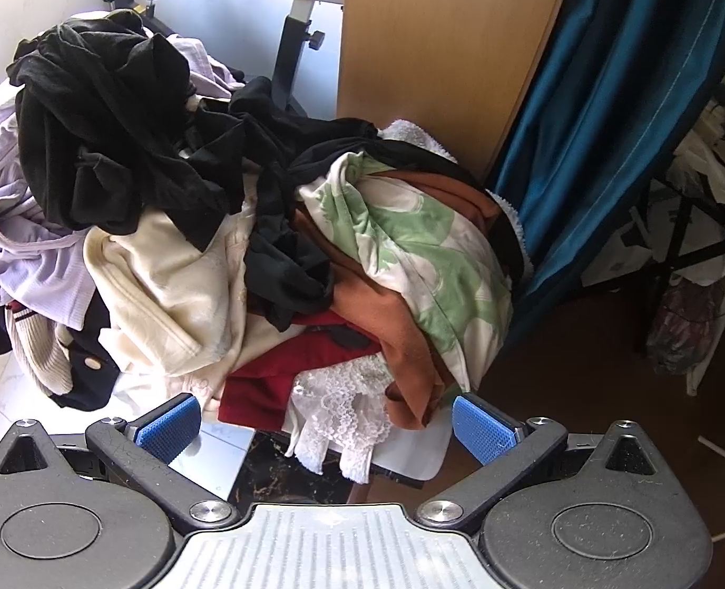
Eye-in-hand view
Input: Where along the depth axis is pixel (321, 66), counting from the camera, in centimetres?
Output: 115.4 cm
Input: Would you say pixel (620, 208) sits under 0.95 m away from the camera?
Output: Yes
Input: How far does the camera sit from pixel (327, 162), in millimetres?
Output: 487 mm
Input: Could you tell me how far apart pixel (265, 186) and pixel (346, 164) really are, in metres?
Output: 0.108 m
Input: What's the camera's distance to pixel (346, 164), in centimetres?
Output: 48.0 cm
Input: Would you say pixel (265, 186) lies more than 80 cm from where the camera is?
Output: No
